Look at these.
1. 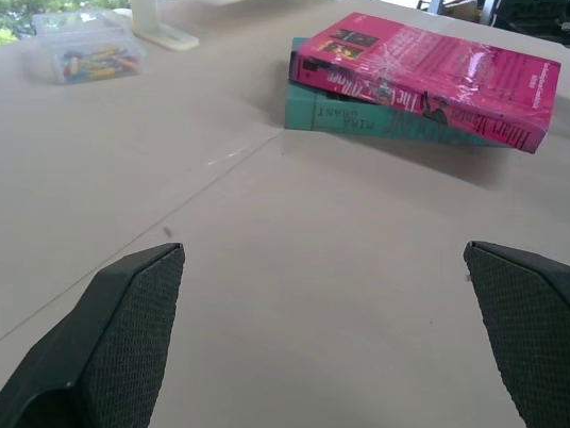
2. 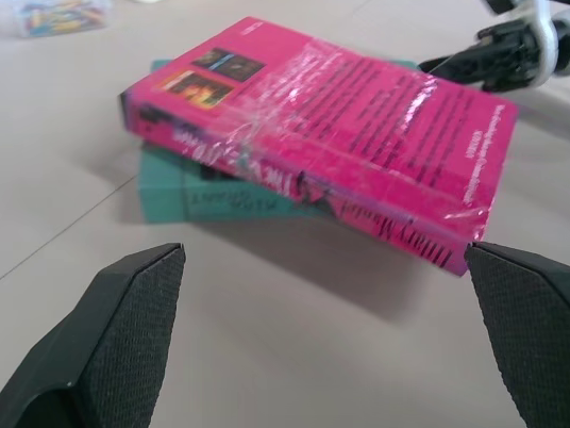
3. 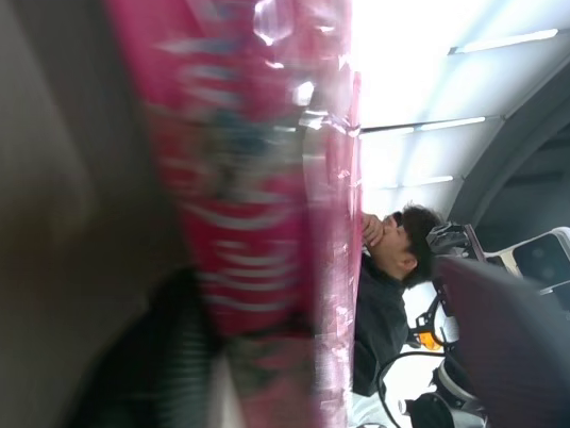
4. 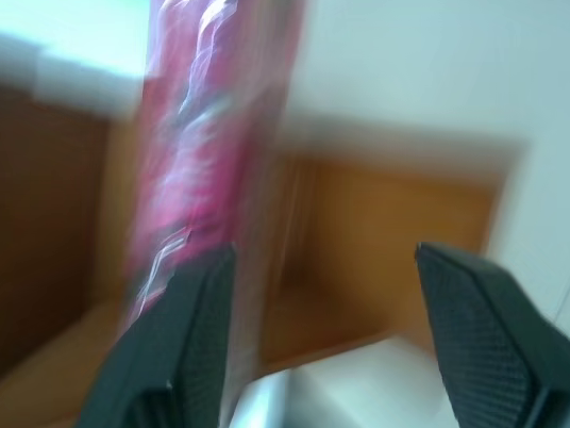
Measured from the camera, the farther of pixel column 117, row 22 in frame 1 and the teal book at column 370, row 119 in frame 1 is pixel column 117, row 22 in frame 1.
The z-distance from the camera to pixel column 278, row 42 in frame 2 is 32.5 centimetres.
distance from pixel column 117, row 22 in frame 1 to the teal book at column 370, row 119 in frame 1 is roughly 31.3 centimetres
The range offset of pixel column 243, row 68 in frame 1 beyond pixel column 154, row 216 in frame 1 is 17.0 centimetres.
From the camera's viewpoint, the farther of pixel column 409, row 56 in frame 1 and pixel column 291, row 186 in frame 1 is pixel column 409, row 56 in frame 1.
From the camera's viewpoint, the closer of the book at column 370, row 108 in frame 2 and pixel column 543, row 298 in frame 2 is pixel column 543, row 298 in frame 2.
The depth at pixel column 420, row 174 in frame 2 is 23.1 centimetres.
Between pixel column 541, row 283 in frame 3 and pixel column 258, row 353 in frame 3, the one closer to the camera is pixel column 258, row 353 in frame 3.
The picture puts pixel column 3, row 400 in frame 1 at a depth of 5.4 centimetres.
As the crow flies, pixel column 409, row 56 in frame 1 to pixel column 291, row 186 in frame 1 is 18.9 centimetres.
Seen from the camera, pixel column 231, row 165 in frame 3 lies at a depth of 6.2 centimetres.
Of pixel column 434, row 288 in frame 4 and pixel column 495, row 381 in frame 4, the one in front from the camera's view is pixel column 495, row 381 in frame 4.
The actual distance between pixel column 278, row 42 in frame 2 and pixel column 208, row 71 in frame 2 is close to 7.1 centimetres.
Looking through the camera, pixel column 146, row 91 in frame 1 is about 39.1 centimetres away.
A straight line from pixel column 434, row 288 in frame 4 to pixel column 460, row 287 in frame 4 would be 1.4 centimetres long.
